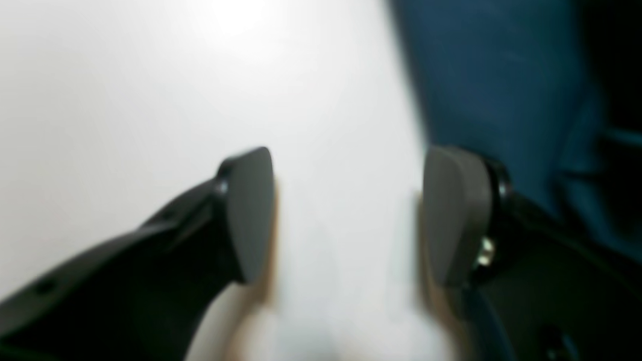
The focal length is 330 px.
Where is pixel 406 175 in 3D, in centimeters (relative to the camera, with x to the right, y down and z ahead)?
(3.4, -0.2, 12.6)

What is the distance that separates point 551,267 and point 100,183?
138 mm

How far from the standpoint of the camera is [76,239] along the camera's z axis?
0.122 meters

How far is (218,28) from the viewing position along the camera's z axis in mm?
122

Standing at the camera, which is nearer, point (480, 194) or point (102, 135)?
point (480, 194)

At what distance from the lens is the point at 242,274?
0.291ft

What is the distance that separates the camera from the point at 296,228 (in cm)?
12.5

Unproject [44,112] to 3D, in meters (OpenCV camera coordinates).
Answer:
(-0.093, -0.023, 0.120)

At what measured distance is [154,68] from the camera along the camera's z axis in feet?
0.397

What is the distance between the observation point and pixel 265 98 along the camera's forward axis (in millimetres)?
124

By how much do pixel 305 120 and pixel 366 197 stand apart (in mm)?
38

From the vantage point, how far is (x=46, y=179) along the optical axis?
12.1cm

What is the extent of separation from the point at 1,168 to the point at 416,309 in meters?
0.156

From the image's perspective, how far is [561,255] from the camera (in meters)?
0.059

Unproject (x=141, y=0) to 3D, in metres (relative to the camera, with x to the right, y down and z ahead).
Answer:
(-0.061, -0.062, 0.120)

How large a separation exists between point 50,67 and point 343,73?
0.100 metres

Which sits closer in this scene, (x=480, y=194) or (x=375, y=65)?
(x=480, y=194)

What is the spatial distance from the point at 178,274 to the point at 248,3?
98 millimetres

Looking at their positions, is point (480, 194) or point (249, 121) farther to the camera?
point (249, 121)

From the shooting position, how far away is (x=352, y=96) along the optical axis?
0.412 feet

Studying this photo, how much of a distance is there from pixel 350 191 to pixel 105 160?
3.44 inches
